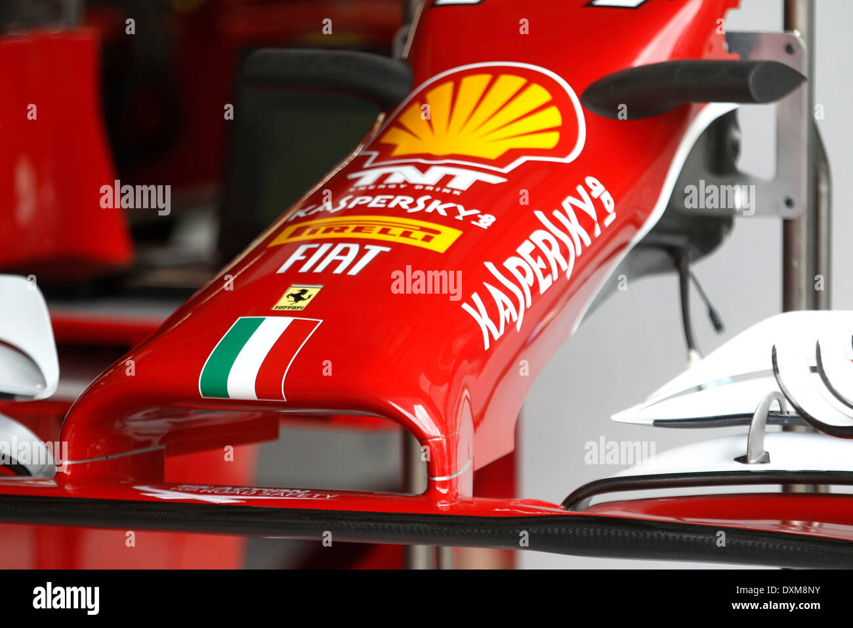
Q: Is the yellow pirelli badge nearer the camera than the metal bracket near [787, 140], or is it the reverse?
A: The yellow pirelli badge
Q: Pixel [111, 408] and the black cable near [686, 299]: which one is nearer to the camera?
A: Pixel [111, 408]
Q: distance from the yellow pirelli badge near [372, 232] to the metal bracket near [787, 140] in m?
A: 0.70 m
Q: Which has the larger distance to the camera, pixel [802, 10] or pixel [277, 507]?
A: Pixel [802, 10]
